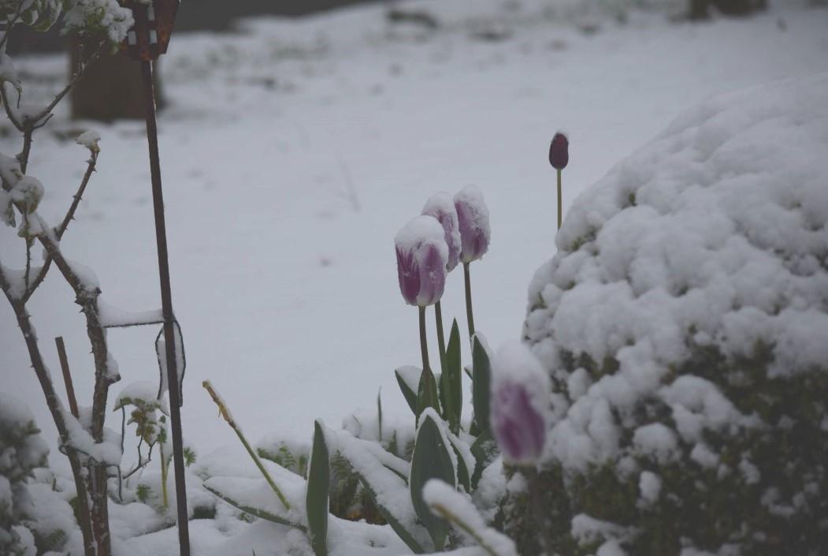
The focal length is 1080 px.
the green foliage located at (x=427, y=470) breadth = 33 millimeters.
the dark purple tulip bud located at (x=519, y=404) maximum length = 70 millimeters.
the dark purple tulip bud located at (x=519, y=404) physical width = 32 millimeters.
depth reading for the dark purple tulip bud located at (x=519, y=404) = 616 millimeters.
